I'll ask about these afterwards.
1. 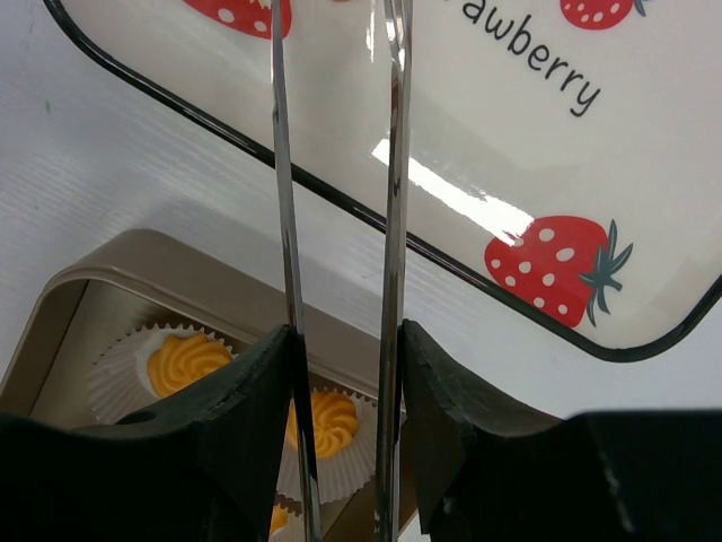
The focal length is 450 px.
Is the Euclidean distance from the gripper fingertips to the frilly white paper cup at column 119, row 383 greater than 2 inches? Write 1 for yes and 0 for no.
1
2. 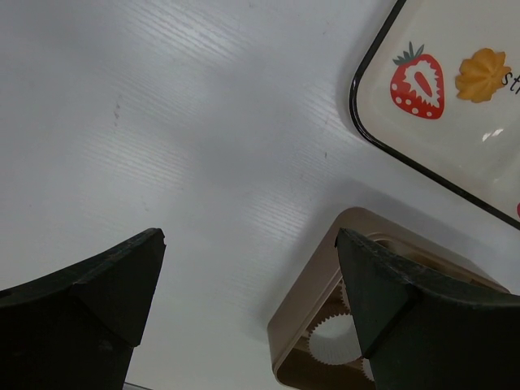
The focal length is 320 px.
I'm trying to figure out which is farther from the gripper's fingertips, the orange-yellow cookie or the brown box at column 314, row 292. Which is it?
orange-yellow cookie
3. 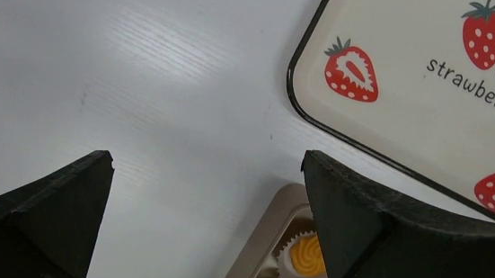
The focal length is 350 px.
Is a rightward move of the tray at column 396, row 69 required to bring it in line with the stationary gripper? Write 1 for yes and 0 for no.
0
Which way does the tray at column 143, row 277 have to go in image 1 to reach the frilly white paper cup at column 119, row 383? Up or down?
down
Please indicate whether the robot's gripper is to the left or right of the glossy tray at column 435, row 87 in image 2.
left
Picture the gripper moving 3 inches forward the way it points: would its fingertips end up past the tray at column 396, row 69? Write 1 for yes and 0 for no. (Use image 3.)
0
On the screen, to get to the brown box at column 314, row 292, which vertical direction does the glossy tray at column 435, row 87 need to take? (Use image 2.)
down
